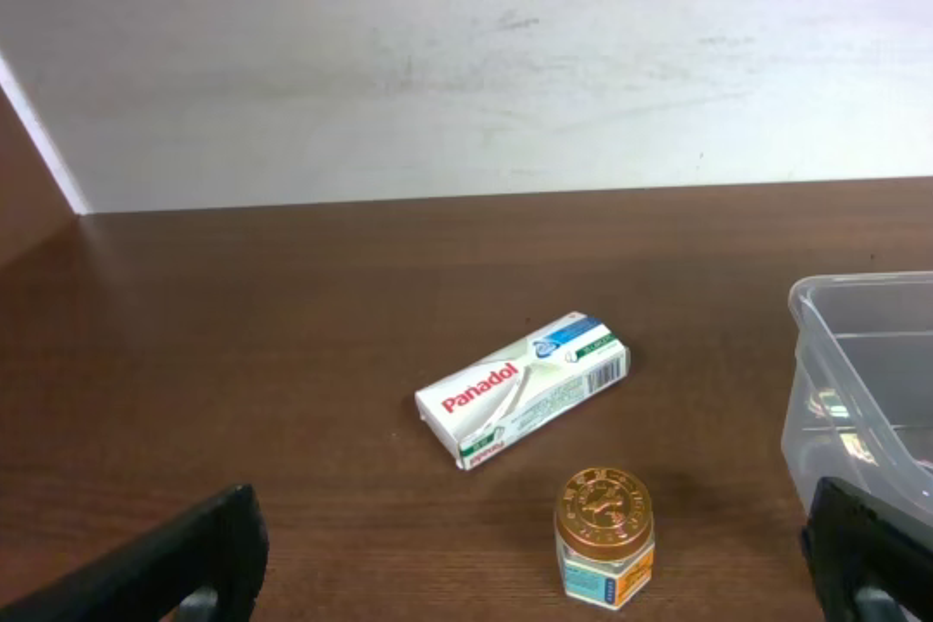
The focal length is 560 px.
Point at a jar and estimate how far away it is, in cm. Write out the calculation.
Pixel: (602, 507)
Opposite edges: (557, 539), (653, 539)
Size in the image = 653 - 557 = 96 px
Physical size: about 3.8 cm
Depth = focal length * physical size / size in the image = 560 * 3.8 / 96 = 22.2 cm
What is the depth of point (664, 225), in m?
0.541
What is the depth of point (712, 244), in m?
0.503
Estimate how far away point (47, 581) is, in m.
0.266
